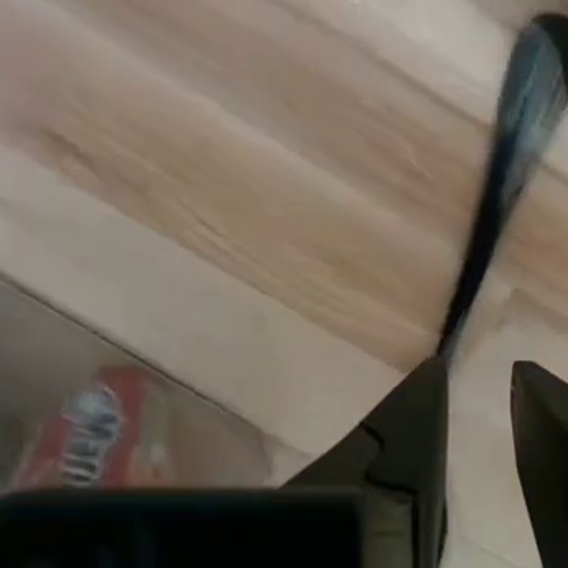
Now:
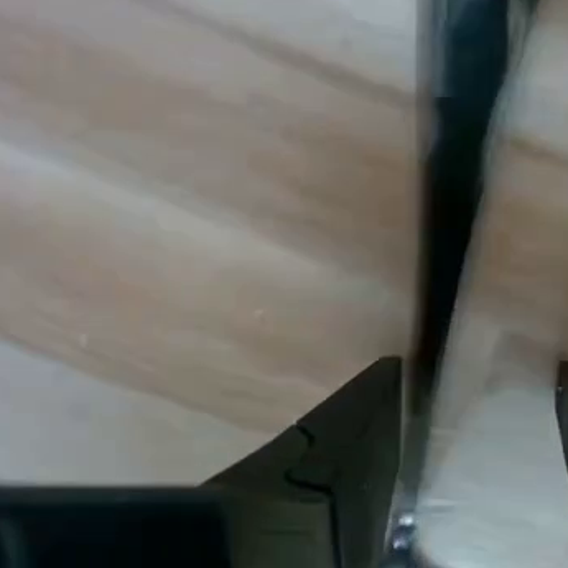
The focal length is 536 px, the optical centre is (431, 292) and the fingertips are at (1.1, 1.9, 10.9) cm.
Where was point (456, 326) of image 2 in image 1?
[484, 281]
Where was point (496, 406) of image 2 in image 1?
[500, 342]
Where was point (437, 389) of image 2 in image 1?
[461, 330]
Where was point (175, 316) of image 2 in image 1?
[295, 239]
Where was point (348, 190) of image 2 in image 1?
[432, 174]
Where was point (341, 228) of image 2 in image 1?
[423, 198]
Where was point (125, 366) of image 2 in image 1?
[249, 269]
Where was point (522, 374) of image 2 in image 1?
[522, 322]
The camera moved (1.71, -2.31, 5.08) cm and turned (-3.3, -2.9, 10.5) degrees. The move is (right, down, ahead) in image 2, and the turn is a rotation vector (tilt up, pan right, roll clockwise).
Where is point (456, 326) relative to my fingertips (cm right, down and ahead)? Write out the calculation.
In image 1: (484, 281)
Lens distortion: small
Corrected for the turn = (484, 281) rotated by (3.3, 2.9, -10.5) degrees = (506, 238)
Disparity in y = 238 − 326 = -88 px
Pixels from centre = 238 − 292 = -54 px
Depth = (focal length × move down − pixels from centre × move ahead) / disparity = (536 × (-2.31) − (-54) × 5.08) / (-88) = (-1238.16 − (-274.32)) / (-88) = -963.84 / (-88) = 11.0 cm
Right of the camera = (x − centre x) × depth / focal length = (456 − 431) × 11.0 / 536 = 0.5 cm
Down from the camera = (y − centre y) × depth / focal length = (326 − 292) × 11.0 / 536 = 0.7 cm
Offset = (right, down, depth) − fingertips = (0.5, 0.7, 11.0) − (1.1, 1.9, 10.9) = (-0.6, -1.2, 0.1) cm
Between the fingers? maybe
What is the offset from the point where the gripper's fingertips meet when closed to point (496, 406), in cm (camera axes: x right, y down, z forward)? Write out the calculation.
In image 1: (500, 342)
Lens distortion: small
Corrected for the turn = (500, 342) rotated by (3.3, 2.9, -10.5) degrees = (533, 295)
Disparity in y = 295 − 406 = -111 px
Pixels from centre = 295 − 292 = 3 px
Depth = (focal length × move down − pixels from centre × move ahead) / disparity = (536 × (-2.31) − 3 × 5.08) / (-111) = (-1238.16 − 15.24) / (-111) = -1253.4 / (-111) = 11.3 cm
Right of the camera = (x − centre x) × depth / focal length = (496 − 431) × 11.3 / 536 = 1.4 cm
Down from the camera = (y − centre y) × depth / focal length = (406 − 292) × 11.3 / 536 = 2.4 cm
Offset = (right, down, depth) − fingertips = (1.4, 2.4, 11.3) − (1.1, 1.9, 10.9) = (0.3, 0.5, 0.4) cm
Between the fingers? yes
